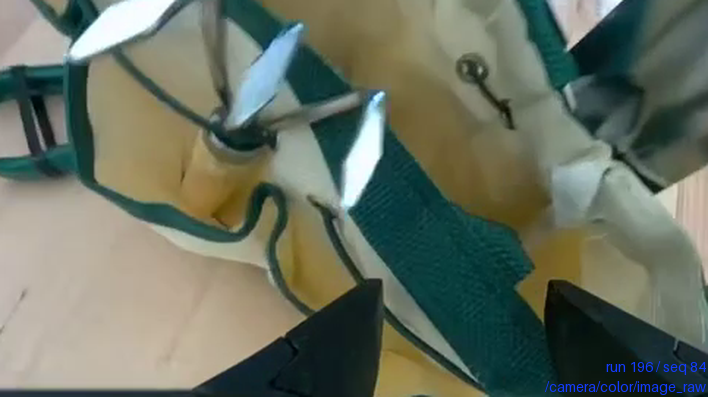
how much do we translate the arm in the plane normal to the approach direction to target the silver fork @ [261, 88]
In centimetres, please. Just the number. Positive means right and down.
[-4.5, -4.6]
